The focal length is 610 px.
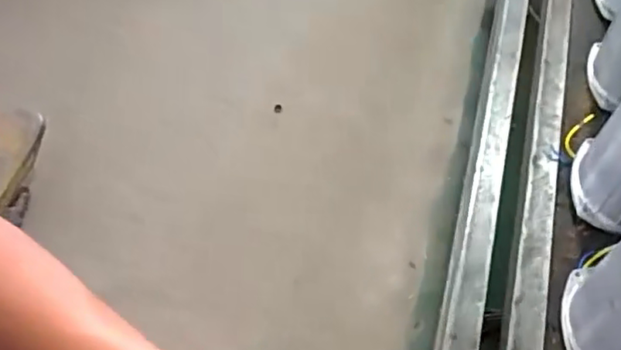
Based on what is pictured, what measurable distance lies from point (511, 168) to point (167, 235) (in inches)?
60.18

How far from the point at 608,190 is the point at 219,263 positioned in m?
1.522

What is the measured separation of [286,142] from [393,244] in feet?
1.584

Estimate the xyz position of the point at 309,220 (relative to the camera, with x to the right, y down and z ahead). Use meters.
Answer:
(0.004, 0.141, 1.903)

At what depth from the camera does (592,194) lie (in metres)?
0.664

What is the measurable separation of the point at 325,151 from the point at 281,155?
16.3 centimetres

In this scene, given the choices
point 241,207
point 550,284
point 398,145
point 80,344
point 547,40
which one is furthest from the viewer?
point 241,207

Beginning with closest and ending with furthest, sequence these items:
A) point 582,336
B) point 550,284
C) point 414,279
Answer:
point 582,336
point 550,284
point 414,279

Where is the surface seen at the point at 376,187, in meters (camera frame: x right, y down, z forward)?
(0.198, 0.037, 1.771)

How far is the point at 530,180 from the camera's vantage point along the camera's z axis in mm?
722

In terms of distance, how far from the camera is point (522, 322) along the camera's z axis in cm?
63.0

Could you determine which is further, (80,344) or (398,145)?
(398,145)

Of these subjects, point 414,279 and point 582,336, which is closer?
point 582,336

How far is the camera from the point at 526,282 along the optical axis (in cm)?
64.8

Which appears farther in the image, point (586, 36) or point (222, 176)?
point (222, 176)

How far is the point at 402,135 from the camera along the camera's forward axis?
1.807 metres

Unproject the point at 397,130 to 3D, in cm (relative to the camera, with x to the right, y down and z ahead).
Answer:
(27.1, -13.6, 182.7)

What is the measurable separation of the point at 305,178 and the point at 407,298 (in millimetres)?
537

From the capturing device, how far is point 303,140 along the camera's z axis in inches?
73.63

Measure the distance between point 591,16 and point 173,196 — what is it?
5.150 ft

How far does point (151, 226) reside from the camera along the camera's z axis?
6.887 ft

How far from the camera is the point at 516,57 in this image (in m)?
0.823

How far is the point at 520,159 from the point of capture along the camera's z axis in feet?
2.501
